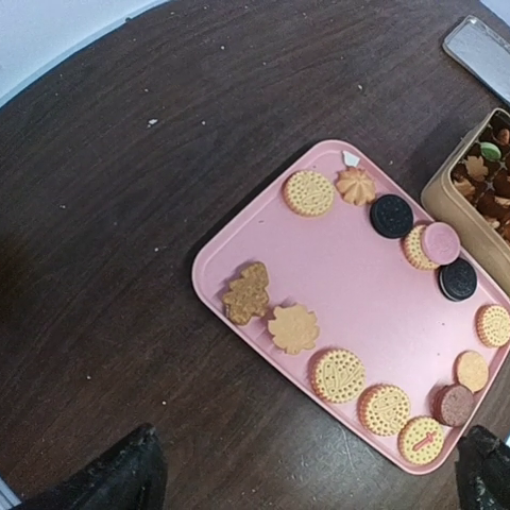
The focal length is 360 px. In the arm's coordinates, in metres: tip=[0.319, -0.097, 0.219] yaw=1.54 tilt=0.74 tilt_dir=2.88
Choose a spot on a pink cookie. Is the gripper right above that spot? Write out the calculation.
Pink cookie: at (441, 244)
Spot straight below the gripper: (259, 395)
Offset right in the image ≈ 0.176 m
Offset up in the image ≈ 0.146 m
Image right, in the arm's axes = (cos(yaw), sin(yaw)) = (cos(1.54), sin(1.54)) = (0.031, 1.000)
Image up, in the arm's axes = (-sin(yaw), cos(yaw)) = (-1.000, 0.031)
Move = offset right * image right + offset up * image up = 0.176 * (0.031, 1.000) + 0.146 * (-1.000, 0.031) = (-0.141, 0.181) m
New position = tip + move = (0.319, -0.097) + (-0.141, 0.181) = (0.178, 0.084) m
Distance to move = sqrt((-0.141)^2 + 0.181^2) = 0.229 m
Lined up (within 0.02 m)? 0.229 >= 0.02, so no
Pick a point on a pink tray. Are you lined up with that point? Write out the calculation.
Pink tray: at (379, 308)
Spot straight below the gripper: (259, 395)
Offset right in the image ≈ 0.111 m
Offset up in the image ≈ 0.081 m
Image right, in the arm's axes = (cos(yaw), sin(yaw)) = (cos(1.54), sin(1.54)) = (0.031, 1.000)
Image up, in the arm's axes = (-sin(yaw), cos(yaw)) = (-1.000, 0.031)
Move = offset right * image right + offset up * image up = 0.111 * (0.031, 1.000) + 0.081 * (-1.000, 0.031) = (-0.078, 0.114) m
New position = tip + move = (0.319, -0.097) + (-0.078, 0.114) = (0.241, 0.017) m
Distance to move = sqrt((-0.078)^2 + 0.114^2) = 0.138 m
Lined up (within 0.02 m)? 0.138 >= 0.02, so no
